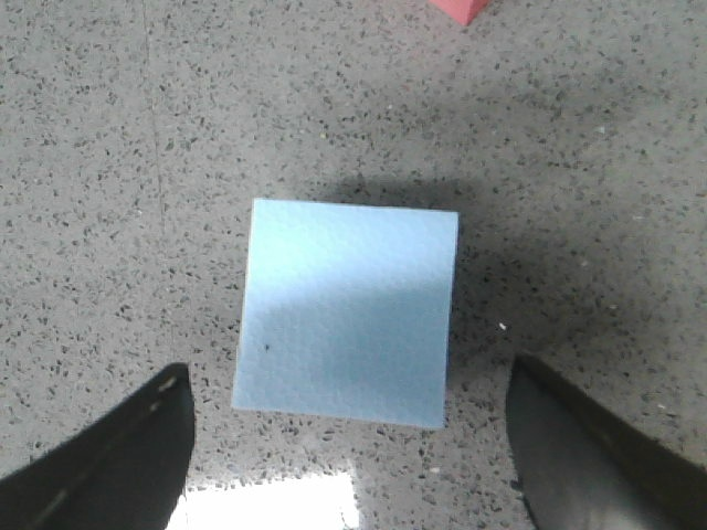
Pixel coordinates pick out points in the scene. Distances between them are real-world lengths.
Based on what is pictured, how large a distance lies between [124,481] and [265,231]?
0.087 meters

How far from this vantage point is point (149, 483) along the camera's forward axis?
0.087m

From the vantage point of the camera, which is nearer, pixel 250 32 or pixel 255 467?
pixel 255 467

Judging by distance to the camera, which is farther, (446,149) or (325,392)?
(446,149)

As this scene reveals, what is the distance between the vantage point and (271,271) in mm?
155

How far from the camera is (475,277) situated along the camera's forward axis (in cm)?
21.1

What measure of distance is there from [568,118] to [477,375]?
10.8 cm

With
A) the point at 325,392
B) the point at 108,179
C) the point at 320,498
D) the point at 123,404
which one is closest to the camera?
the point at 123,404

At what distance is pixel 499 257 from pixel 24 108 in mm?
206

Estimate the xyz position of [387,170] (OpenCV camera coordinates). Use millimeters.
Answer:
(15, -33, 219)

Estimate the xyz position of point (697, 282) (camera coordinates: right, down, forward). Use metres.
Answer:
(0.131, 0.011, 0.207)

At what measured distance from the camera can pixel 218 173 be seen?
22.3 cm

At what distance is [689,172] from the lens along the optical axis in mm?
213

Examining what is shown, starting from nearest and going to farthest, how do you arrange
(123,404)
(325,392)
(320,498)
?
(123,404) → (325,392) → (320,498)

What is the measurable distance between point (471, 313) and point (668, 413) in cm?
7.9

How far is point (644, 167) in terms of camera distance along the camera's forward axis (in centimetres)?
21.4

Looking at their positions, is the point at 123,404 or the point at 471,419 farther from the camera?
the point at 471,419

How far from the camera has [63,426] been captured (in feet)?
0.694

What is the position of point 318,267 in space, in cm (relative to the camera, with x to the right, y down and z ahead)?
(-0.9, 0.4, 15.5)

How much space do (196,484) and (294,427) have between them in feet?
0.138

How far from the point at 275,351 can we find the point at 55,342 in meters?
0.115

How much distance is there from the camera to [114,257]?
22.0cm

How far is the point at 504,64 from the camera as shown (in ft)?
0.732
